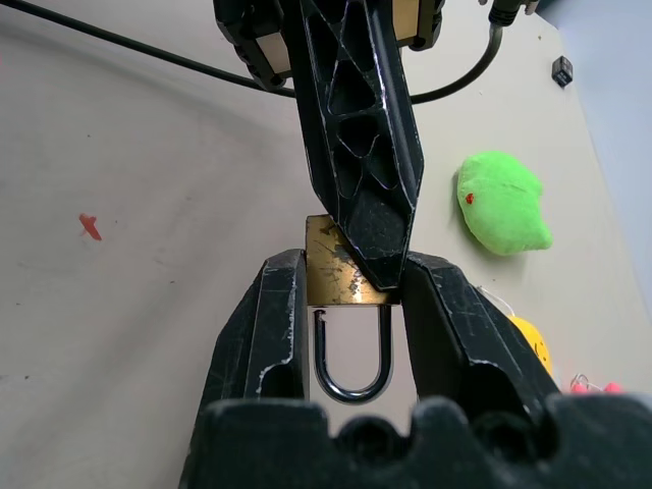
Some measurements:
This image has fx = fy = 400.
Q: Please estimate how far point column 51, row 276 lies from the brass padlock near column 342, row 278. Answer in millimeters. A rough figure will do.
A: ~150 millimeters.
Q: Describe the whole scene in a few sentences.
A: Black gripper fingers hold a brass padlock with a shiny metal shackle above a pale surface, and another black gripper reaches in from the top to touch it. On the right are a bright green plush toy, part of a yellow item and something pinkish-red, with a small dark cube near the top corner. A black cable runs across the top, and there is a small red mark or scrap on the left.
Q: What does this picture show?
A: It shows a padlock held between black robot gripper fingers while a second black gripper touches it, over a light surface with a few small items off to the side.
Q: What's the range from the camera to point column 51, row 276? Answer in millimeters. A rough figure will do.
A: ~182 millimeters.
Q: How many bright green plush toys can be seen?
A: Just one.
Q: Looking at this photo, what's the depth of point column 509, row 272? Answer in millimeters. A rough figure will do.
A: ~353 millimeters.
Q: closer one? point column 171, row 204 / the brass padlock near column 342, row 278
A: The brass padlock near column 342, row 278.
